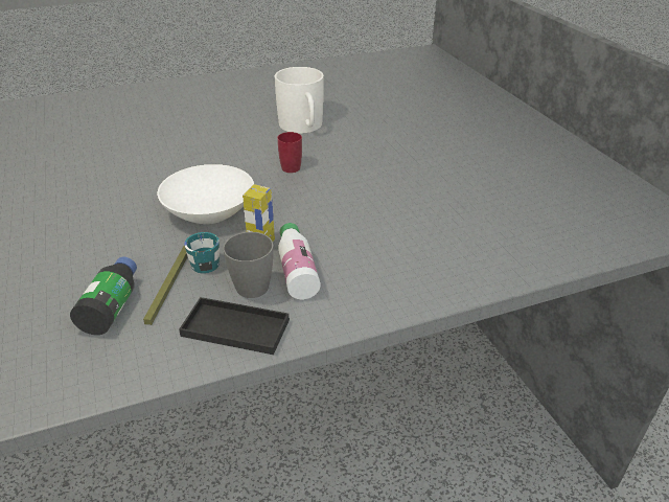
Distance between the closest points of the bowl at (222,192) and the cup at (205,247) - 4.1 cm
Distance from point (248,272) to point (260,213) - 11.9 cm
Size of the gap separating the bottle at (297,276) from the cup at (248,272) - 1.7 cm
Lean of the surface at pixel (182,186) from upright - 41 degrees
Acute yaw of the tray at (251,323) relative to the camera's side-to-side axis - 15 degrees
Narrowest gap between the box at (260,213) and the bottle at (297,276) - 1.3 cm
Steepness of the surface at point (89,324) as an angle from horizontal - 90 degrees
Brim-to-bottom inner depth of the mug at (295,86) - 10.2 cm
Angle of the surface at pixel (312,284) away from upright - 0 degrees
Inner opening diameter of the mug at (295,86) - 9.2 cm
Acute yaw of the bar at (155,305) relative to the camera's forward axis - 7 degrees
